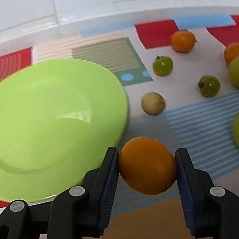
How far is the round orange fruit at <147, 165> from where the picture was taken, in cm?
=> 10.4 cm
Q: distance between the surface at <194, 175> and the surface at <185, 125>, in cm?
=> 13.9 cm
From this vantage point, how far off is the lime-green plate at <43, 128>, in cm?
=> 23.3 cm
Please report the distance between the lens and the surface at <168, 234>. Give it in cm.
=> 14.8 cm
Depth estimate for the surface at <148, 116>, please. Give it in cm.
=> 23.5 cm
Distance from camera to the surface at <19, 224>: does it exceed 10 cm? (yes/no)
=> No
